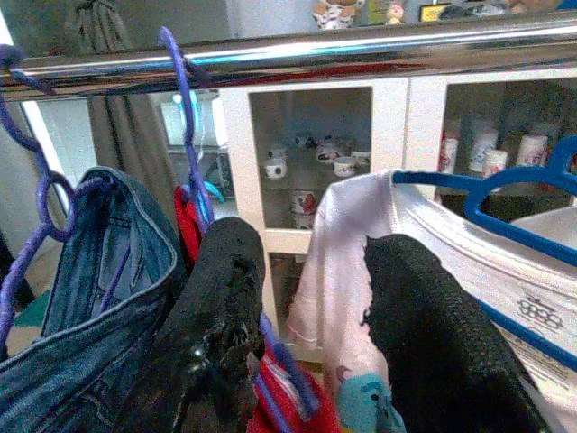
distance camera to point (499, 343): 6 centimetres
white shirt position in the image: (460, 253)
